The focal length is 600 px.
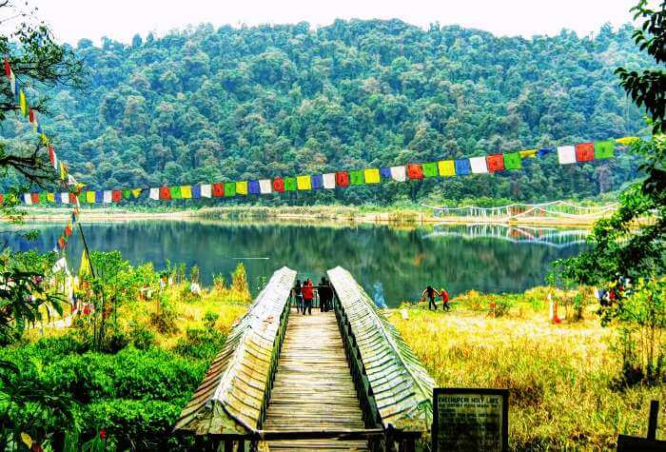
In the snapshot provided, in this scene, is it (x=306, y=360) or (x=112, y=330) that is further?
(x=112, y=330)

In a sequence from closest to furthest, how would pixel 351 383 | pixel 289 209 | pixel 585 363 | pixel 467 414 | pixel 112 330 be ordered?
pixel 467 414 → pixel 351 383 → pixel 585 363 → pixel 112 330 → pixel 289 209

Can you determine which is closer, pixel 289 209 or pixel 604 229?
pixel 604 229

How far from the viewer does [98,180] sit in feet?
237

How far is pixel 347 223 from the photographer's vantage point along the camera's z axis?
61.6 meters

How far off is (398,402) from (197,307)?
41.7ft

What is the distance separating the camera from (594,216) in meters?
50.4

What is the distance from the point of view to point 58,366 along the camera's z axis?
7.98m

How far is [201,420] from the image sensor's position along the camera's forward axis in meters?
4.42

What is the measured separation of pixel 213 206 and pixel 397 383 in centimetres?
6556

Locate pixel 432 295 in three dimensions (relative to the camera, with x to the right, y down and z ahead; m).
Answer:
(3.04, 2.12, 18.45)

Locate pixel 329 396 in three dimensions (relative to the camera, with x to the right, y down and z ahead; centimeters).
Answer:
(-4, 197, 699)

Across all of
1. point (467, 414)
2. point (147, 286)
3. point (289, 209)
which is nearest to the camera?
point (467, 414)

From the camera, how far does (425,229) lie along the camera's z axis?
5206cm

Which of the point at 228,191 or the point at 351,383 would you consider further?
the point at 228,191

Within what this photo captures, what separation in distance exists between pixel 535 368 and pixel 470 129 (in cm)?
6656

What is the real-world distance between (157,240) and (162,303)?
33.0 m

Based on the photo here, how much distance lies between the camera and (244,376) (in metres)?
5.38

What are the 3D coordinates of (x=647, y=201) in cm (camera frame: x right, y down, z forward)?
(396, -31, 760)

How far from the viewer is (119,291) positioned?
1153 centimetres

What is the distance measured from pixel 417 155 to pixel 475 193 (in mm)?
8296

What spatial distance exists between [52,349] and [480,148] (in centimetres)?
6176

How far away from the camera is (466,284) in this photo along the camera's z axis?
26281 mm
